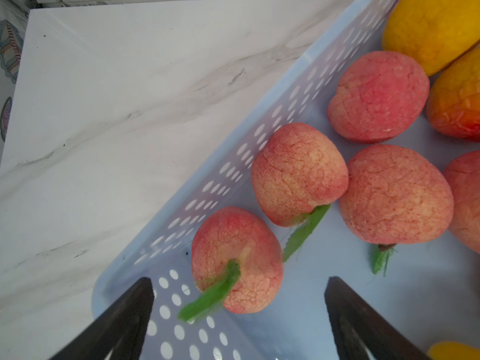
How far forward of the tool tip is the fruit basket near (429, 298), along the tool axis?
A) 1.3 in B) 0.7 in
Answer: A)
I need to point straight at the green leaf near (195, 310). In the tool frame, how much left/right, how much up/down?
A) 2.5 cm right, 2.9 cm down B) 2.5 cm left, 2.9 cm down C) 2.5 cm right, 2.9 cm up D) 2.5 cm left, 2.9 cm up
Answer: B)
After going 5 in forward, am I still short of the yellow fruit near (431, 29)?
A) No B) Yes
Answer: A)
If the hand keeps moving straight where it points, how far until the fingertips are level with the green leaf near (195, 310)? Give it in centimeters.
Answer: 0.8 cm
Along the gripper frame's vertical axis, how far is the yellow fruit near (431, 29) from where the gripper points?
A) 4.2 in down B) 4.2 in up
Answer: B)
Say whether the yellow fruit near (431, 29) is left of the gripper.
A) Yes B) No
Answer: B)
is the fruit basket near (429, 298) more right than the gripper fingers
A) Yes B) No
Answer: A)
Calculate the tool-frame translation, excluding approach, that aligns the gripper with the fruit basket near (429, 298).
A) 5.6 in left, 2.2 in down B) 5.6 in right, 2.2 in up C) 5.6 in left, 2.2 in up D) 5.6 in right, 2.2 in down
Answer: D)
